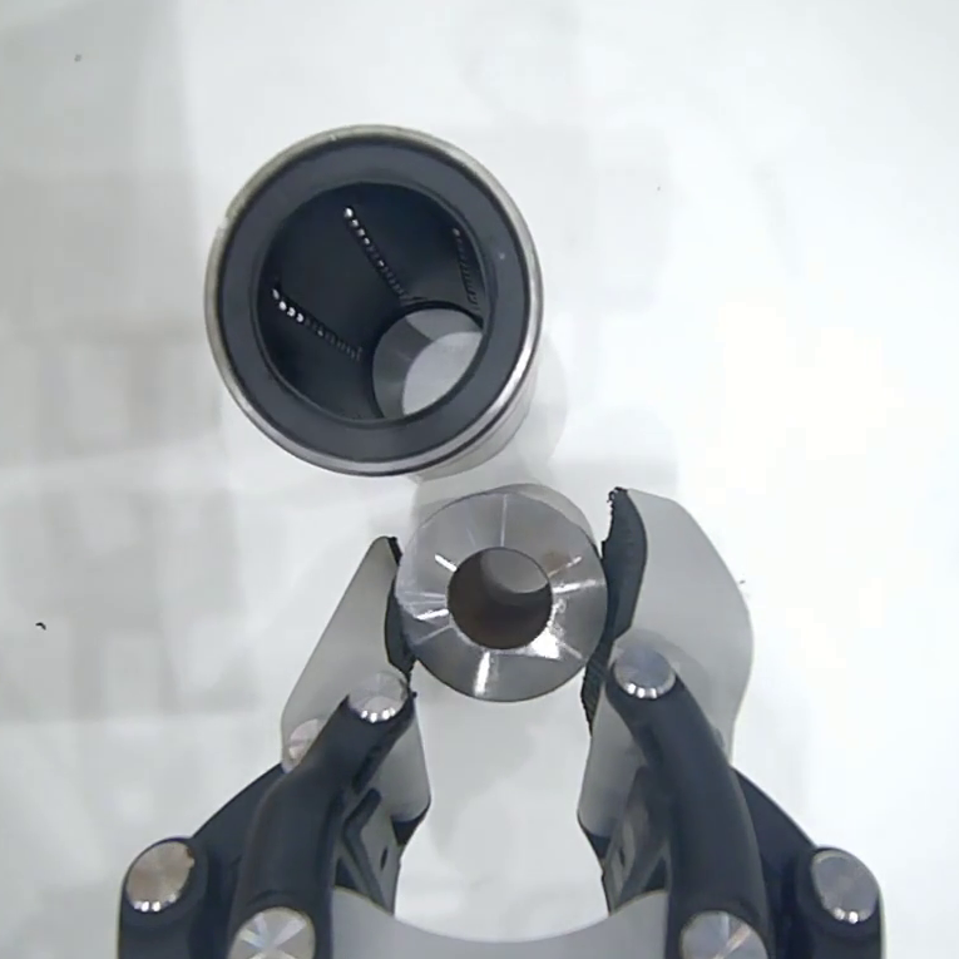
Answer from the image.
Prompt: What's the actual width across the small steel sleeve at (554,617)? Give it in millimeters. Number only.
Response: 36

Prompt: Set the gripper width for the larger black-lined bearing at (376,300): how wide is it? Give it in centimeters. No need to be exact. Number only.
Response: 5

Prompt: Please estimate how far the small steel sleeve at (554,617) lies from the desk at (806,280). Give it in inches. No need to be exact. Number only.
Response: 5

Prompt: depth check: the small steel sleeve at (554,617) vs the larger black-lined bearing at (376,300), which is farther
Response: larger black-lined bearing

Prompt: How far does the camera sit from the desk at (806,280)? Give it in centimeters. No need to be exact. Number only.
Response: 15

